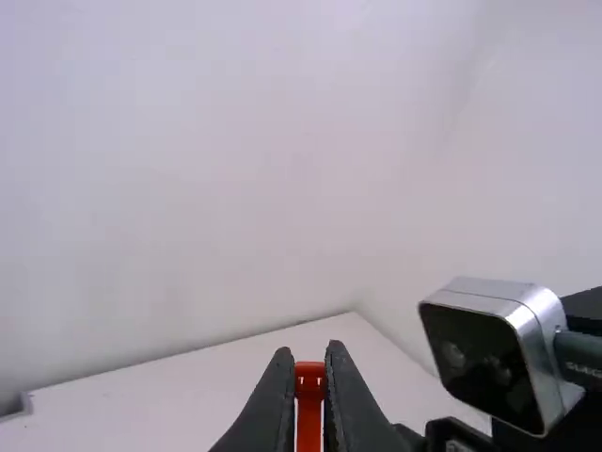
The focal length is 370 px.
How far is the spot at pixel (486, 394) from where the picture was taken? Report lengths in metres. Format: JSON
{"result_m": 0.127}

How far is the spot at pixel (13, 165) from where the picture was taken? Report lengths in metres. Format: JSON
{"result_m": 0.337}

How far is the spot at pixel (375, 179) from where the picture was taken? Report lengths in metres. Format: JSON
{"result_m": 0.803}

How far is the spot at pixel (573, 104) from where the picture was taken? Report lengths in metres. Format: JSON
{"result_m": 0.759}

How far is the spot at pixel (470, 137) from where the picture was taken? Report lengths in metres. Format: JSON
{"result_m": 0.876}

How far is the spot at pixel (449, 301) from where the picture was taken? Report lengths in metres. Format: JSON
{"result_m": 0.130}

